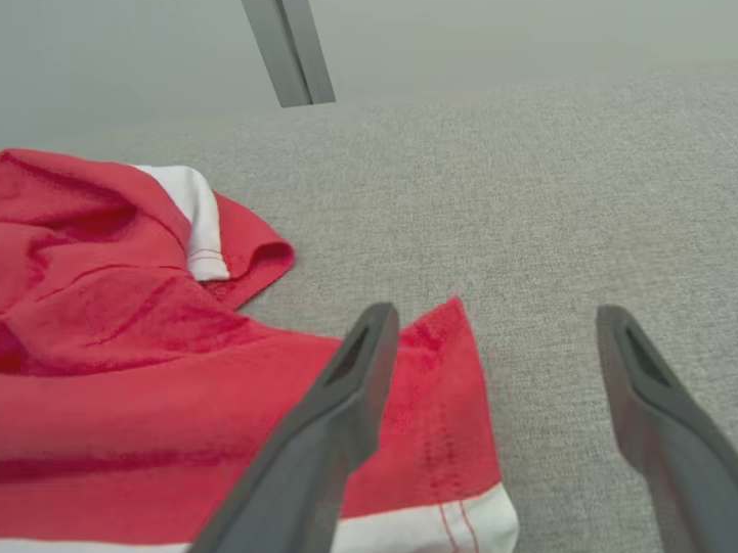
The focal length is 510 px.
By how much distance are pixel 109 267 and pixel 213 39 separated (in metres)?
0.547

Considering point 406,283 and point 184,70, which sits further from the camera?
point 184,70

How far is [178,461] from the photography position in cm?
15.4

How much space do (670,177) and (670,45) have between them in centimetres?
48.4

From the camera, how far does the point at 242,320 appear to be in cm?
19.4

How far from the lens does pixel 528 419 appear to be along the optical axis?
0.155m

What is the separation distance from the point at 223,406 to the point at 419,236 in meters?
0.114

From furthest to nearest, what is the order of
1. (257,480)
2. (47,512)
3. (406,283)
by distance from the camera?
(406,283)
(47,512)
(257,480)

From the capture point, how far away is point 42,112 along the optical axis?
2.424 ft

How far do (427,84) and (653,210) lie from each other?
0.497 meters

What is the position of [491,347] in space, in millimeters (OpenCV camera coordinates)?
(44, 26, 178)

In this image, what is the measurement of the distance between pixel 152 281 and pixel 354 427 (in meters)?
0.137

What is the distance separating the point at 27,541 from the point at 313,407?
12.1cm

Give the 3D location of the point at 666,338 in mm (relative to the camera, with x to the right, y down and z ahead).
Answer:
(105, 22, 163)

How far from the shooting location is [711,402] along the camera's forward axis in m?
0.142

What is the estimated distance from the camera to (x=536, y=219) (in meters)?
0.224

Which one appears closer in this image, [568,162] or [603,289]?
[603,289]

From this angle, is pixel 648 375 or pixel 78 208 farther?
pixel 78 208

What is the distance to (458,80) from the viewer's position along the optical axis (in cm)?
64.3

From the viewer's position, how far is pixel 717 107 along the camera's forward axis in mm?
273

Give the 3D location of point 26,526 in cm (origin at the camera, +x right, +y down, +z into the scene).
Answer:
(-9.2, 6.8, 15.6)

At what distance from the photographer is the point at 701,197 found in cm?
21.2

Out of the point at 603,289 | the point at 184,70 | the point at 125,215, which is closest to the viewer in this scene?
the point at 603,289
